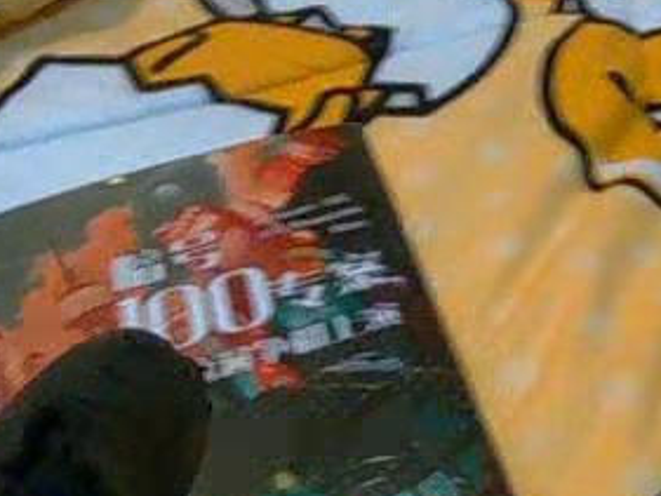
Q: Calculate the distance from the surface at x=62, y=106 to the surface at x=349, y=215. (in metres) Use a full sentence.
A: Taking depth into account, the surface at x=62, y=106 and the surface at x=349, y=215 are 0.134 m apart.
Q: is the surface at x=99, y=57 more distant from the lens than the surface at x=382, y=231
Answer yes or no.
A: Yes
Q: Which one is farther, camera-wise: the surface at x=349, y=215 or the surface at x=62, y=106? Use a full sentence.
A: When the surface at x=349, y=215 and the surface at x=62, y=106 are compared by camera distance, the farther is the surface at x=62, y=106.
Q: Looking at this photo, what's the depth of the surface at x=292, y=109 (metres)? Use a full sentence.
A: From the look of it, the surface at x=292, y=109 is 0.365 m from the camera.
Q: Kindly provide the distance between the surface at x=292, y=109 and the surface at x=99, y=57. (in metres) Use a full sentence.
A: The surface at x=292, y=109 and the surface at x=99, y=57 are 0.085 m apart.
Q: Please report the distance between the lens and the surface at x=641, y=320. (in metres) Use a full sentence.
A: Looking through the camera, the surface at x=641, y=320 is about 0.272 m away.
Q: Give me the depth of the surface at x=332, y=334. (in metres) Use a full sentence.
A: Along the camera's viewing axis, the surface at x=332, y=334 is 0.268 m out.
